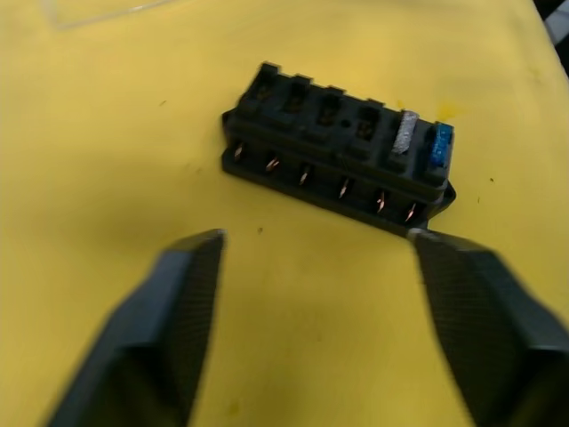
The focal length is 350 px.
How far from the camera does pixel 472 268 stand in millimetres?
72

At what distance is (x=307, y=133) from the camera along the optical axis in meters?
0.14

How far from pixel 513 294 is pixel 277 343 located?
73mm

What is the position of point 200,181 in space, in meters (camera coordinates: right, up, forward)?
(-0.037, 0.013, 0.159)

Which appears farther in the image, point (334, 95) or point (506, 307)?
point (334, 95)

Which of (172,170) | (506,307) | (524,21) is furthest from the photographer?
(524,21)

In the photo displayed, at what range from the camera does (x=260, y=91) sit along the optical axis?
0.503ft

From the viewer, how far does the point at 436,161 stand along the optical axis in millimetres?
134

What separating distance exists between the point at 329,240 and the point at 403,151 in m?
0.05

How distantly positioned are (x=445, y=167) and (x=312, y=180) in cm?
5.4

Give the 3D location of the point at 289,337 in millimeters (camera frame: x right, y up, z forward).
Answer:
(3, -43, 118)

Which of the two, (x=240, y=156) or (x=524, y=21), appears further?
(x=524, y=21)

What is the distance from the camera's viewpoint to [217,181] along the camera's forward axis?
160 millimetres

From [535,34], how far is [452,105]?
111mm

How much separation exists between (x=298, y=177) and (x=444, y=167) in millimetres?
59

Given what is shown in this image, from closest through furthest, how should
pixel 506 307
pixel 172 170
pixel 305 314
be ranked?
pixel 506 307 < pixel 305 314 < pixel 172 170

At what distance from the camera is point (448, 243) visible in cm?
8.3

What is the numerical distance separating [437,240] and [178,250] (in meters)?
0.06

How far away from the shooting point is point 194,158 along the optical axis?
0.541ft

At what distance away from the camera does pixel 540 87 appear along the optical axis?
0.21m

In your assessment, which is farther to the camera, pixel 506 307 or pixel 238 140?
pixel 238 140

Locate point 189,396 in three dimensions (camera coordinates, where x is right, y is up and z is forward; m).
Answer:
(-0.019, -0.039, 0.073)

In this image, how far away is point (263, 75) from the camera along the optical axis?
0.507 feet
